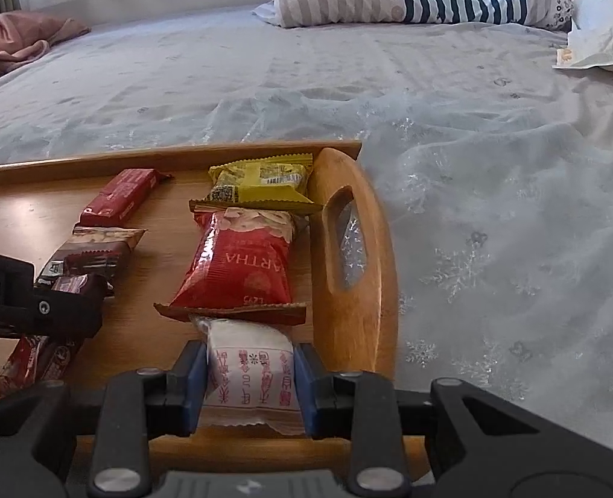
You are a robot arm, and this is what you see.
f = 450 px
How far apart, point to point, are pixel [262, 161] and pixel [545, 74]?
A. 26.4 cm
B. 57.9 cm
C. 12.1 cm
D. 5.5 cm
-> B
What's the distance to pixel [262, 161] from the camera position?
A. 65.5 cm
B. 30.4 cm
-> B
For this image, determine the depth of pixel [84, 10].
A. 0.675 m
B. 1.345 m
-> B
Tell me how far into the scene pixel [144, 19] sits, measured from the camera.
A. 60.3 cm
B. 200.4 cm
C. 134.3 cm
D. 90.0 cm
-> C
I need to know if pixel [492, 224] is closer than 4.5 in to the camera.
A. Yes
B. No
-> B
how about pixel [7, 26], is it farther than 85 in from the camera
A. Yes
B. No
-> B
